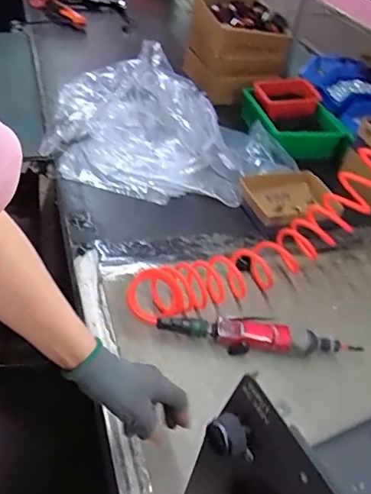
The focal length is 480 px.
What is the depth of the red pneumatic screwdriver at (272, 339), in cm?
71.5
